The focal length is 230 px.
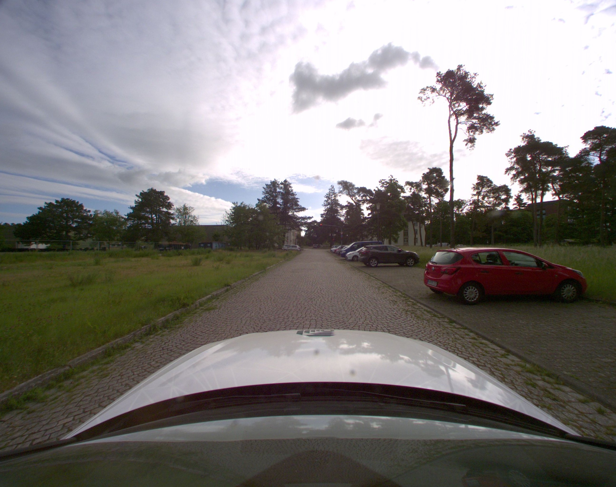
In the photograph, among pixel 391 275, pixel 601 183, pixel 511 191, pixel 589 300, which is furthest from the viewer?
pixel 511 191

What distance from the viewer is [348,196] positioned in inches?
2509

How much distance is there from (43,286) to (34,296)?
9.59ft

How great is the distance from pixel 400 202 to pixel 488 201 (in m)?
29.8

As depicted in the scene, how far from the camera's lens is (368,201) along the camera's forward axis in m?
47.6

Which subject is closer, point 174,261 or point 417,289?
point 417,289

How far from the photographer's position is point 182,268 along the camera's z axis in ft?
47.8

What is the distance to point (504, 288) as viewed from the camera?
602cm

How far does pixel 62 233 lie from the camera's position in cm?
7655

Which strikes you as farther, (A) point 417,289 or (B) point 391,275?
(B) point 391,275

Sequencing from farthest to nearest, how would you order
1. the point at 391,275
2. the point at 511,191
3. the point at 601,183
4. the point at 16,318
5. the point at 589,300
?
the point at 511,191 → the point at 601,183 → the point at 391,275 → the point at 589,300 → the point at 16,318

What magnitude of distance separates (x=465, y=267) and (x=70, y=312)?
942 centimetres

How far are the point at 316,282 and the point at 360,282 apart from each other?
178 centimetres

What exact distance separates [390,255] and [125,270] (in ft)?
56.1

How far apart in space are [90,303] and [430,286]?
30.4 ft

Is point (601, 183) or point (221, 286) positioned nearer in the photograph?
point (221, 286)

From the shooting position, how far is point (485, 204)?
66.3 meters

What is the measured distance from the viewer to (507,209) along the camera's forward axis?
59.3 meters

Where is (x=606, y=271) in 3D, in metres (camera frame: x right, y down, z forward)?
(8.52, 0.84, 6.68)

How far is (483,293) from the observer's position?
6115 millimetres

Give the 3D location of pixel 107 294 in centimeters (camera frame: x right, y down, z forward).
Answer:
(-614, 154, 689)

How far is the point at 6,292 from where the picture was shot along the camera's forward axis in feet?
24.6

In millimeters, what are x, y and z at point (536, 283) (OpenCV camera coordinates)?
(5860, 1056, 6022)
